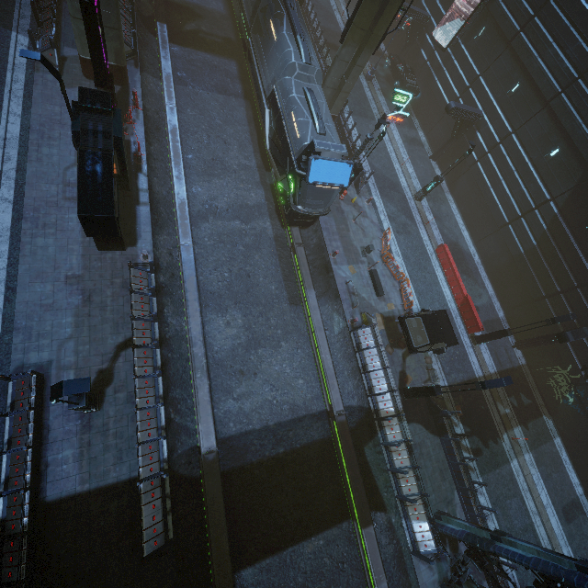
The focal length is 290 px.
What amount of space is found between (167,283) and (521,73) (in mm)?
28166

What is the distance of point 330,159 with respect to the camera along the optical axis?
14.7 meters

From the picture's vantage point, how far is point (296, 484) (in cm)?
1402

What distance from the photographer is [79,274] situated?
42.0 feet

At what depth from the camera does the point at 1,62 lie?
1496 centimetres

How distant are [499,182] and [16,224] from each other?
98.9 feet

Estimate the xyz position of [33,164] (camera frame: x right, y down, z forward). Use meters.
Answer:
(-12.17, -6.03, 13.73)

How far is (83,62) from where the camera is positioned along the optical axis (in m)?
15.7

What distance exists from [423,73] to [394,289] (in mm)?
23497

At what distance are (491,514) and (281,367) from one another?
1414 centimetres

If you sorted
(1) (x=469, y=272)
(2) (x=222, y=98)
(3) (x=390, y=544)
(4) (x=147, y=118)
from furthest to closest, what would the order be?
(1) (x=469, y=272)
(2) (x=222, y=98)
(4) (x=147, y=118)
(3) (x=390, y=544)

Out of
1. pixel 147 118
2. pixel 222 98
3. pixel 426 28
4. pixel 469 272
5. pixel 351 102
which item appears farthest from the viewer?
pixel 426 28

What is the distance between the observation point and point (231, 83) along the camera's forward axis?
22.5m

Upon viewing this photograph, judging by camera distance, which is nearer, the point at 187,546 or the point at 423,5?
the point at 187,546

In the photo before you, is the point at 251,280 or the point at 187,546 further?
the point at 251,280

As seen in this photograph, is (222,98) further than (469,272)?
No

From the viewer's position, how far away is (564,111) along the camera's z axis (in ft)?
62.3

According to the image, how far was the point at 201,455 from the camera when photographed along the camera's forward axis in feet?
40.7

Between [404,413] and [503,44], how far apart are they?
27.7 meters

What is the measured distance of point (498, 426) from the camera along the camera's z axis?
1869cm

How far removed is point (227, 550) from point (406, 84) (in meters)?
36.1

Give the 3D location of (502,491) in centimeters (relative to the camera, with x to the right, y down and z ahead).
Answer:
(1202, 1144, 1698)

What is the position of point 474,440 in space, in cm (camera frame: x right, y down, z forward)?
(1079, 876, 1758)
